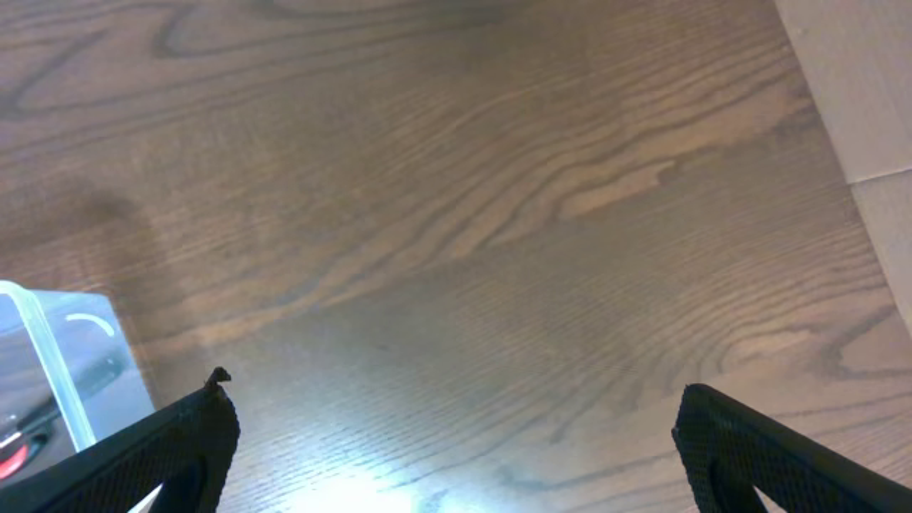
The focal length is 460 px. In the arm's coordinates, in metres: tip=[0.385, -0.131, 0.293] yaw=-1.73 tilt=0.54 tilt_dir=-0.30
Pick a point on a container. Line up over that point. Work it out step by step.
Container: at (74, 394)
Where the gripper would land: (423, 332)
Gap right in the picture ~ -0.219 m
Gap up in the picture ~ -0.035 m
Picture right, in the arm's axes = (cos(yaw), sin(yaw)) = (cos(-1.73), sin(-1.73)) = (-0.159, -0.987)
Picture up, in the arm's axes = (-sin(yaw), cos(yaw)) = (0.987, -0.159)
Move = gap right * picture right + gap up * picture up = -0.219 * (-0.159, -0.987) + (-0.035) * (0.987, -0.159) = (0.000, 0.222) m
New position = tip + move = (0.385, -0.131) + (0.000, 0.222) = (0.385, 0.091) m
Distance to move = sqrt(0.000**2 + 0.222**2) = 0.222 m
Lined up to begin with (within 0.02 m)? 0.222 >= 0.02, so no
